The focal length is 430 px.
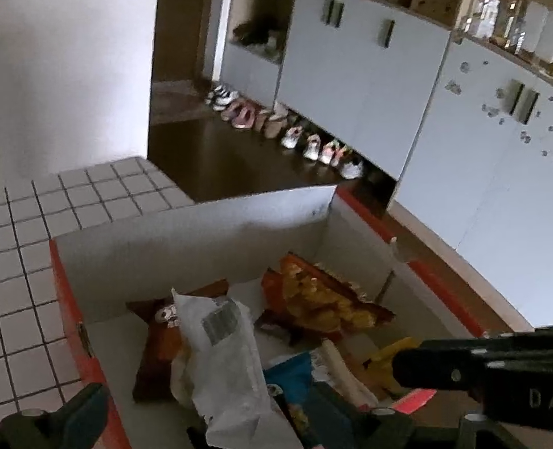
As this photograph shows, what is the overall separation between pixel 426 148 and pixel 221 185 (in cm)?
98.1

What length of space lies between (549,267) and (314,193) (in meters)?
1.529

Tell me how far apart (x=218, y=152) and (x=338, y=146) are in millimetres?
660

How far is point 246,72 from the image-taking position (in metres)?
2.749

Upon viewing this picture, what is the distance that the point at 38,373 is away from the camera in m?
0.294

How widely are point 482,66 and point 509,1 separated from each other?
43.5 cm

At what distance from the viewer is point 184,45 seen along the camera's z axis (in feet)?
9.365

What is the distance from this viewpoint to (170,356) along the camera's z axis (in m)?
0.297

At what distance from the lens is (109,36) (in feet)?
3.400

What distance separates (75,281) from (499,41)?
1961 millimetres

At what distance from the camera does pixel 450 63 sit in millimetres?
1643

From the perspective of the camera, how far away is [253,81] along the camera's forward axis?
107.31 inches

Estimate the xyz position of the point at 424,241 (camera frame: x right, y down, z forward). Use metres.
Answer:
(0.713, 0.061, 1.973)

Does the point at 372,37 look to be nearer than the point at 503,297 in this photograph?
No

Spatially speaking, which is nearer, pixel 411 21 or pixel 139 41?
pixel 139 41

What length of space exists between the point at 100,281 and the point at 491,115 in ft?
5.534

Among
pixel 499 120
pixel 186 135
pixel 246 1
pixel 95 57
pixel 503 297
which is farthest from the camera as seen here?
pixel 246 1

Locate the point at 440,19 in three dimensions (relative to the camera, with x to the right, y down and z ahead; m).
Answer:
(0.801, -0.986, 1.752)

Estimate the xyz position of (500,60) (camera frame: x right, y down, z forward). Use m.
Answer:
(0.917, -0.683, 1.464)

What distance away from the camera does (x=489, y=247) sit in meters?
1.691

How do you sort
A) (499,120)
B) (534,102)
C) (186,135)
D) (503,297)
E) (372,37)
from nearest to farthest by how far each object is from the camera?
(534,102) < (499,120) < (503,297) < (372,37) < (186,135)

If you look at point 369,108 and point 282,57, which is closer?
point 369,108

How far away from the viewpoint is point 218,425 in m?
0.207
